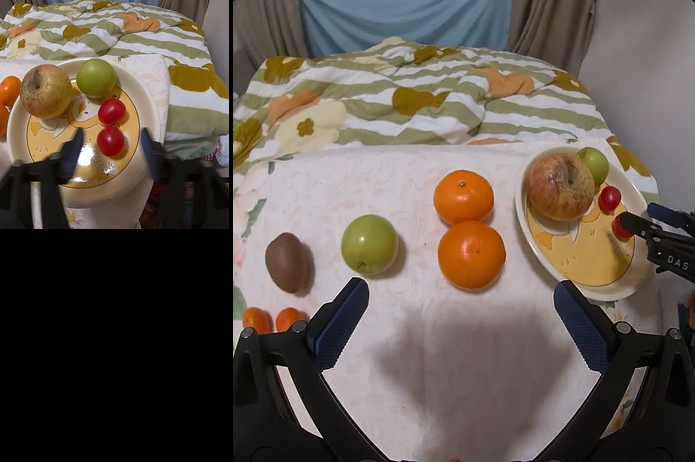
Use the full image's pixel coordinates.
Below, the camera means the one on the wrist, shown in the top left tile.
**Question:** Next: the tomato located at (110,140) or the plate located at (150,102), which is closer to the camera?
**Answer:** The tomato is in front.

**Question:** I'd like to know the width of the tomato located at (110,140).
**Answer:** 29mm

**Question:** What's the length of the vector from the plate located at (150,102) to the tomato located at (110,140)?
**Answer:** Somewhere around 65mm.

